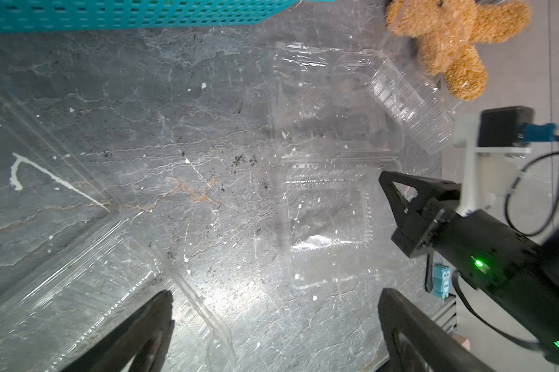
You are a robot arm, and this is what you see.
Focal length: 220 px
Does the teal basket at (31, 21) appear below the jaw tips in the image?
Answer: no
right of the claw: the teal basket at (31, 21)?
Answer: no
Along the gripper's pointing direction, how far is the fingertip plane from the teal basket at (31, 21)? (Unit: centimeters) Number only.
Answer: 11.6
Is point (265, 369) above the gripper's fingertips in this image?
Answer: no
